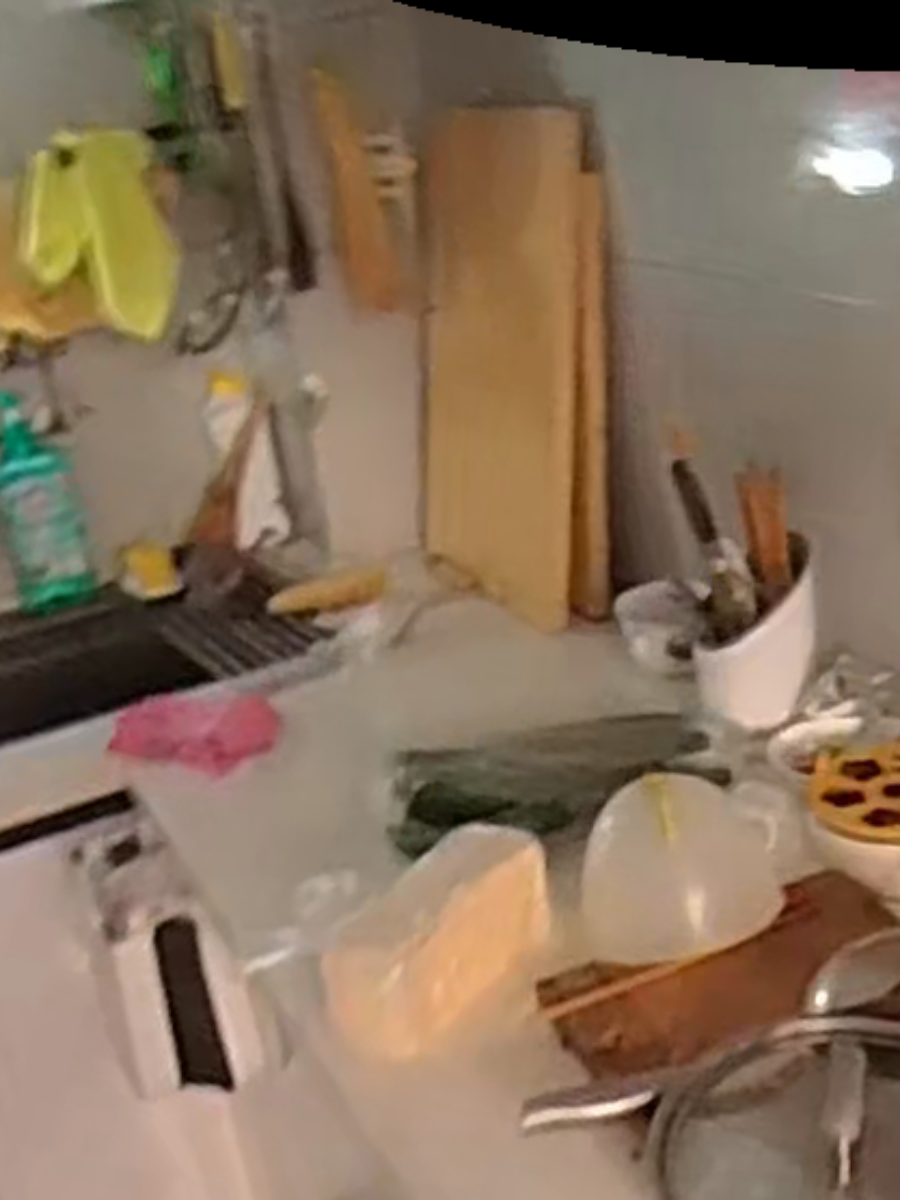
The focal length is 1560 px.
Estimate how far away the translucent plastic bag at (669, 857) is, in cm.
114.3
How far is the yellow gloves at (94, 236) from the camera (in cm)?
177.2
